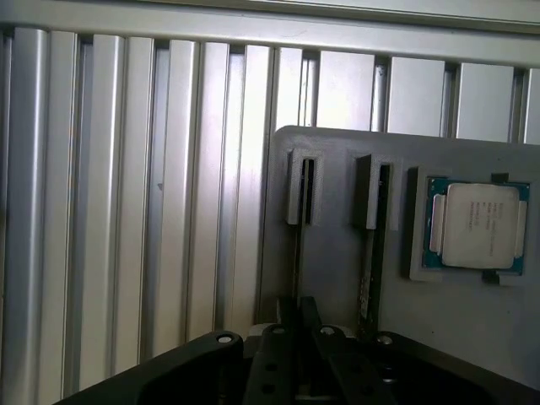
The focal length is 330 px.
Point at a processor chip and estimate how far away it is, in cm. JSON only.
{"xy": [475, 224], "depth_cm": 16.3}
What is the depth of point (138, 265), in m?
0.180
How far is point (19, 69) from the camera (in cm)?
17.5
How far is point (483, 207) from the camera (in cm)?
16.3
